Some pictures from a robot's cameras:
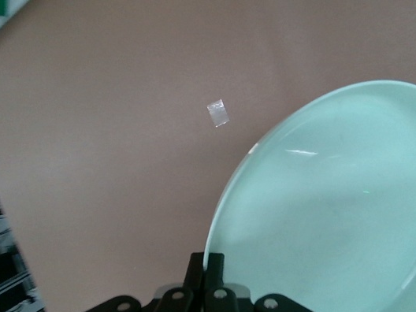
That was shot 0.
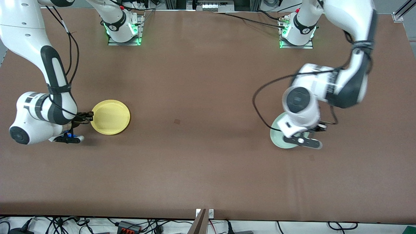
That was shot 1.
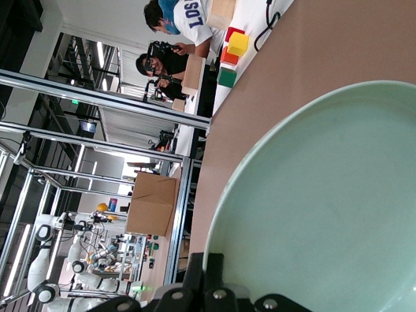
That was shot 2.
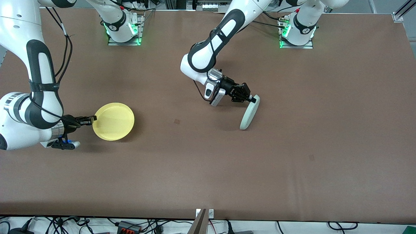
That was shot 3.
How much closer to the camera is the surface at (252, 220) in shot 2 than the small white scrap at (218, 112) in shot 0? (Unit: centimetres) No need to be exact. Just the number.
22
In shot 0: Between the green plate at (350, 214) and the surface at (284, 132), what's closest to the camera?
surface at (284, 132)
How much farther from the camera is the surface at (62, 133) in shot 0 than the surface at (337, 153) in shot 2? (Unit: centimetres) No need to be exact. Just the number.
40
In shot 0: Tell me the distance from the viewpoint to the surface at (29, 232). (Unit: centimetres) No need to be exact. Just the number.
72
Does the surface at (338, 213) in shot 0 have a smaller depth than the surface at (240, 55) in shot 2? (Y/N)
Y
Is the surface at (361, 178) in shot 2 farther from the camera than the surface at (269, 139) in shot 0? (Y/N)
Y
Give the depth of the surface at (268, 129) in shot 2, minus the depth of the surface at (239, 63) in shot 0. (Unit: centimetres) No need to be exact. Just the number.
23
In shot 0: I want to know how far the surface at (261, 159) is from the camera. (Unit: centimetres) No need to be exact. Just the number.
15
